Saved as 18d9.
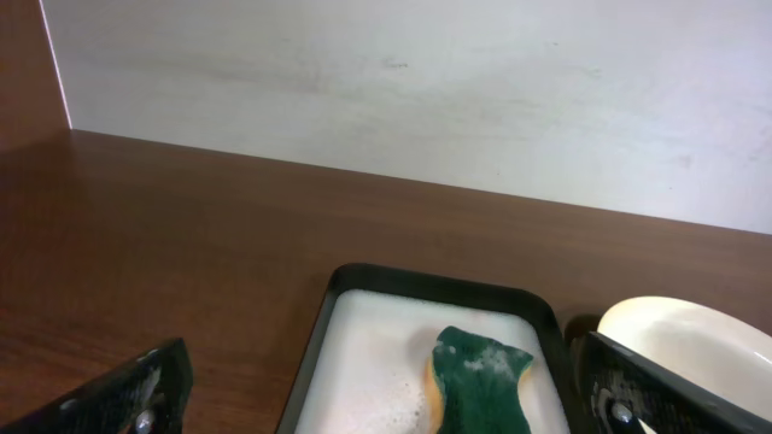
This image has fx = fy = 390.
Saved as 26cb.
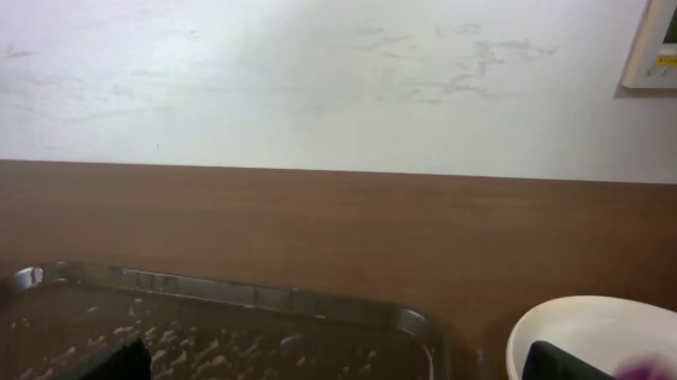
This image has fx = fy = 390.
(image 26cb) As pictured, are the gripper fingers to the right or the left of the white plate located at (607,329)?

left

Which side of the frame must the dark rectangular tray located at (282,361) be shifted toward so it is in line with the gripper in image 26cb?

right

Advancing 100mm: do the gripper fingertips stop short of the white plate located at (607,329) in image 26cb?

yes

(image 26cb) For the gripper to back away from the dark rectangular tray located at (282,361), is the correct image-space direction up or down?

up

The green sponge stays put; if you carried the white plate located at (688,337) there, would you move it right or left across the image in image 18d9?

left

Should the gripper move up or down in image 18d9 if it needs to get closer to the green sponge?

down

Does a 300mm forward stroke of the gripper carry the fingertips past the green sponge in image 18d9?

yes

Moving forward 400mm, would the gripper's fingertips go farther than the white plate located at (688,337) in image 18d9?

yes

